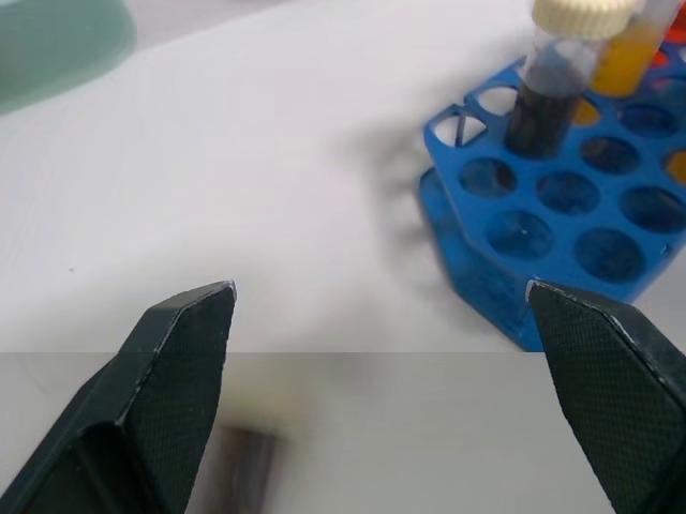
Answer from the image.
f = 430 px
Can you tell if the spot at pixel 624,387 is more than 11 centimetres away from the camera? No.
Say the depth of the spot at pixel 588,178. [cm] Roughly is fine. 19 centimetres.
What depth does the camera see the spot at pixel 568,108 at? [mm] 175 millimetres.
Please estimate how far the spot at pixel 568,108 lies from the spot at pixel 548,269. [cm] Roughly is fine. 7 centimetres.
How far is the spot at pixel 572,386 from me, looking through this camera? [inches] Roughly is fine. 3 inches.
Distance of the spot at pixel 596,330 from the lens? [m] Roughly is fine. 0.07 metres.
